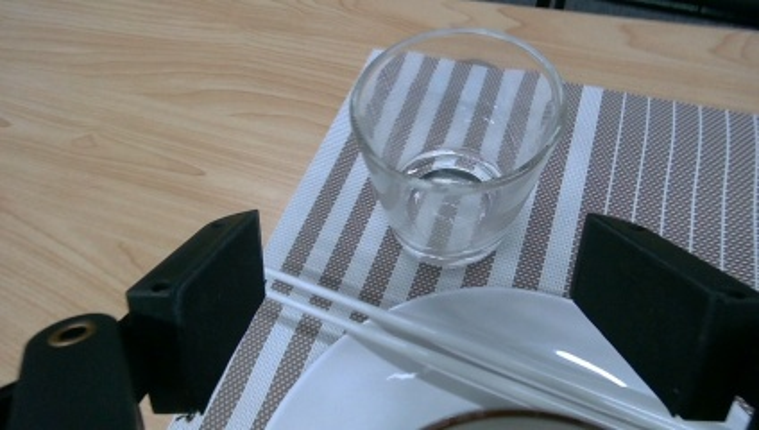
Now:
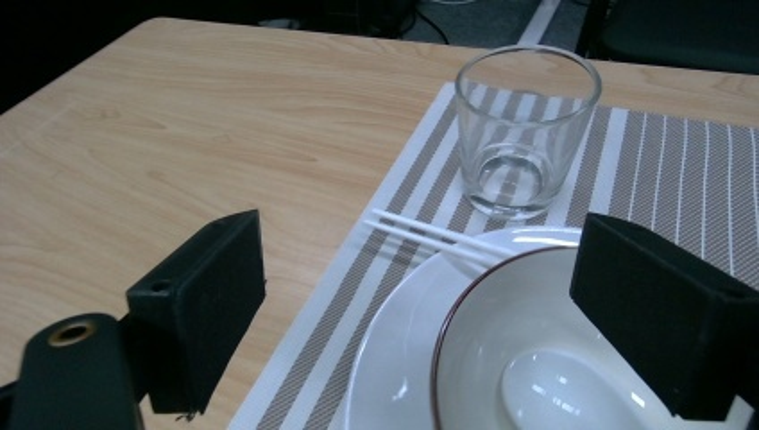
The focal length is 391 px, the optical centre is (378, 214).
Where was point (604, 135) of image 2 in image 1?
[571, 128]
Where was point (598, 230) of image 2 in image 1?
on the gripper
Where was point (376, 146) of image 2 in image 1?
[282, 150]
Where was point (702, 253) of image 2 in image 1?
hidden
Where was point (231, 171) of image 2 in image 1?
[96, 192]
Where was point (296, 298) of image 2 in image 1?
hidden
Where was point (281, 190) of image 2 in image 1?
[159, 222]
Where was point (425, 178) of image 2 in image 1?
[342, 199]
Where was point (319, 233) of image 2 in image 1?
hidden
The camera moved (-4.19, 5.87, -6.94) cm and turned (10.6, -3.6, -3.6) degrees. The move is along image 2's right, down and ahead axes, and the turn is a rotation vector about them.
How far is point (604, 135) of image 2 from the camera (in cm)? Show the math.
Same point in image 1: (571, 128)
Lens distortion: small
Without the rotation = (571, 128) rotated by (-10.6, 3.6, 3.6) degrees = (601, 213)
Parallax in y = 213 - 135 = 78 px
Pixels from centre = 213 - 214 = -1 px
Depth = (focal length · move down - pixels from centre · move ahead) / parallax = (391 · 5.87 - (-1) · (-6.94)) / 78 = (2295.17 - 6.94) / 78 = 2288.23 / 78 = 29.3 cm
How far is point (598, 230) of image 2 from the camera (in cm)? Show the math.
Same point in image 1: it moves with the camera, so can't triangulate
Estimated depth ≈ 8.6 cm
